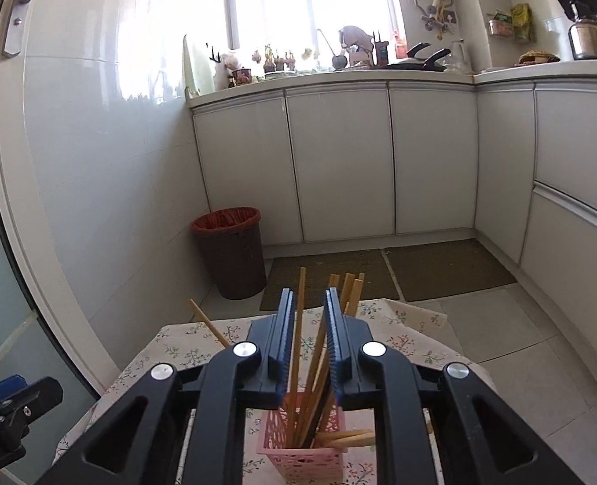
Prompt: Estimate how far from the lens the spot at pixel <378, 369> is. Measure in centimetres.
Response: About 7.1 cm.

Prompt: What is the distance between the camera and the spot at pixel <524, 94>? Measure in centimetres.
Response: About 53.5 cm.

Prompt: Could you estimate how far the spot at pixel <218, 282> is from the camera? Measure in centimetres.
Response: About 100.8 cm.

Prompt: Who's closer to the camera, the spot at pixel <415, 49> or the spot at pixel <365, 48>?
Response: The spot at pixel <415, 49>.

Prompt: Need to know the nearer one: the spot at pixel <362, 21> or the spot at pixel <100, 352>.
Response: The spot at pixel <100, 352>.

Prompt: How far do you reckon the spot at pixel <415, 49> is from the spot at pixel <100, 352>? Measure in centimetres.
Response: About 154.1 cm.

